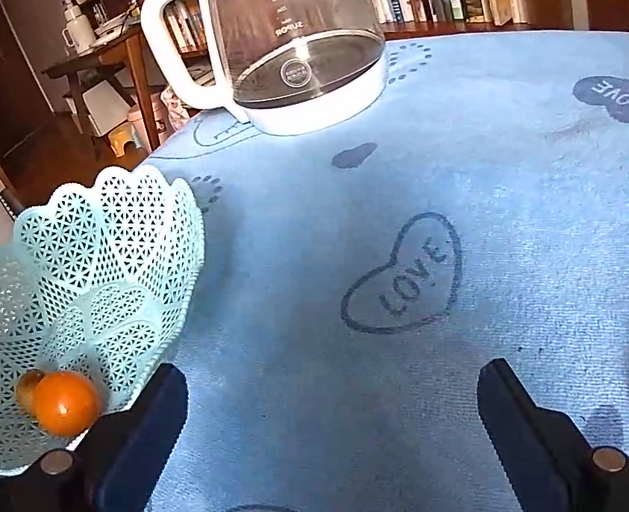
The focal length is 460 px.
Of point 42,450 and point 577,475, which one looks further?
point 42,450

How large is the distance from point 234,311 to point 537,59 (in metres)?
0.341

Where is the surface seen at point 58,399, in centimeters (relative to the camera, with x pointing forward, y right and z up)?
(20.4, -13.3, -7.5)

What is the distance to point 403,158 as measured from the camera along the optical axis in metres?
0.307

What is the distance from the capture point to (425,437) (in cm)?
17.2

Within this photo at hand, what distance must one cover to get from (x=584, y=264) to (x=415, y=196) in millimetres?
112

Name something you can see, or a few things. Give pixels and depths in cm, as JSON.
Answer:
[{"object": "white handle", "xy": [155, 28], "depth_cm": 35.5}]

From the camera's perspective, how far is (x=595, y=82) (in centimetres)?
30.9

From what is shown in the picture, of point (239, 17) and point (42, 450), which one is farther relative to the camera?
point (239, 17)

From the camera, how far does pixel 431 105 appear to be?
35.0cm

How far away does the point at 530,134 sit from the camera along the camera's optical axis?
0.285 meters

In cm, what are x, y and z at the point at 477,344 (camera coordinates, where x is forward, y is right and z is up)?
(19.4, 7.3, -4.0)

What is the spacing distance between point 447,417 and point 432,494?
34mm

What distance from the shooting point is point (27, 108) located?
4.406 metres

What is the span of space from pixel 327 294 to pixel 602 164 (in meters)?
0.189

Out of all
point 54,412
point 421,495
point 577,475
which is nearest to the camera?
point 577,475

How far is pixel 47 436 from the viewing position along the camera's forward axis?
8.48 inches

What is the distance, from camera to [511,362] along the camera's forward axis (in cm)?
18.2
